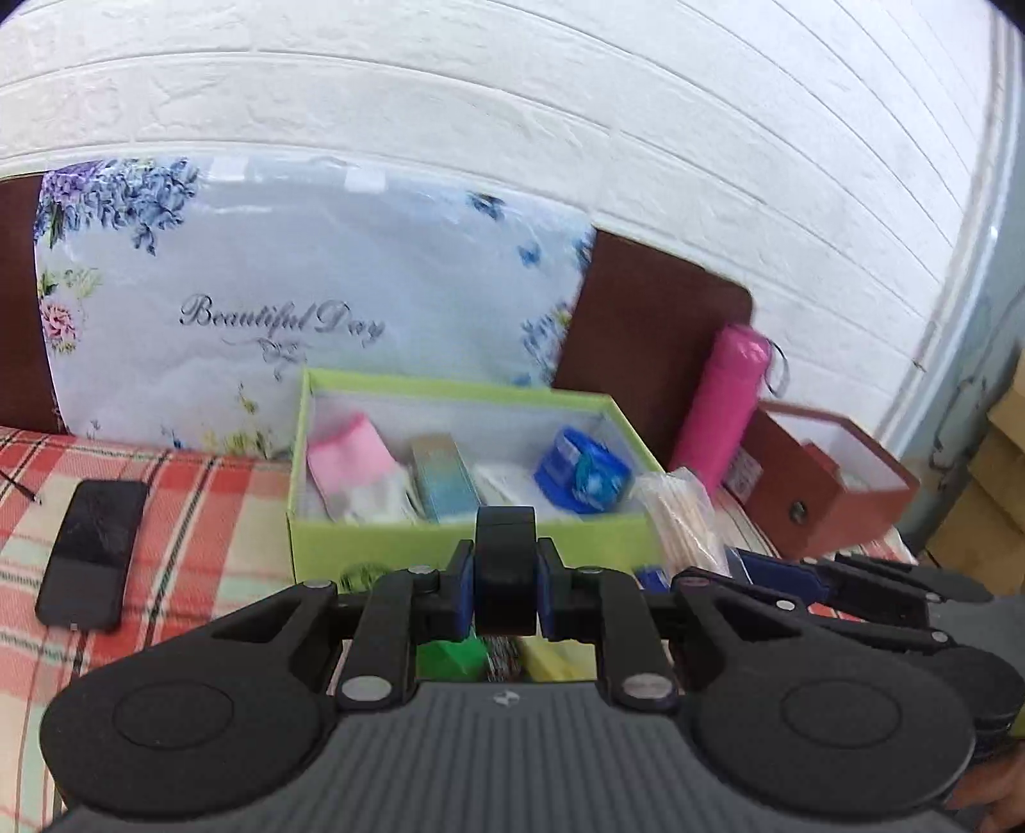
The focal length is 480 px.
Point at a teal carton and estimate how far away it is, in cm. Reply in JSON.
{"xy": [442, 481], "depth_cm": 37.3}
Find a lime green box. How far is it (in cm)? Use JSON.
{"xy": [398, 545], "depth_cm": 26.6}
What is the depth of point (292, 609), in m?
0.089
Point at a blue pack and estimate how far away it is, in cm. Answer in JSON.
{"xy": [580, 475], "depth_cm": 39.3}
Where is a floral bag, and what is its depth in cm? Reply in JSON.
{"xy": [270, 308], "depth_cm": 33.5}
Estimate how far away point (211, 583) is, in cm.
27.2
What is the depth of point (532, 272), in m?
0.375
